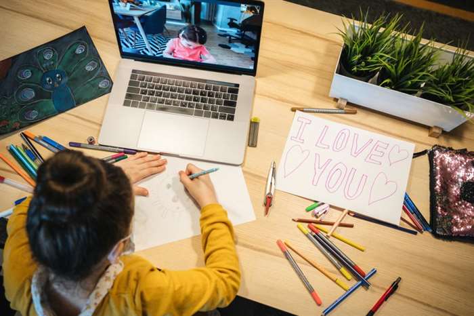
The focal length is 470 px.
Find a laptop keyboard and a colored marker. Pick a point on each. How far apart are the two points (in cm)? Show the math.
Laptop keyboard: pixel (181, 95), depth ≈ 116.1 cm
Colored marker: pixel (101, 148), depth ≈ 111.4 cm
Difference across the image ≈ 22.5 cm
Depth difference = 116.1 - 111.4 = 4.7 cm
Straight-line distance = √(difference across the image² + depth difference²) = √(22.5² + 4.7²) = 23.0 cm
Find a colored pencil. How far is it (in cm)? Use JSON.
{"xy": [319, 268], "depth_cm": 103.7}
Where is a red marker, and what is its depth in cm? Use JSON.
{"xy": [299, 272], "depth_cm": 103.0}
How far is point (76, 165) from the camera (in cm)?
79.0
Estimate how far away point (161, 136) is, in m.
1.130
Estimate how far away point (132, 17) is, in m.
1.095
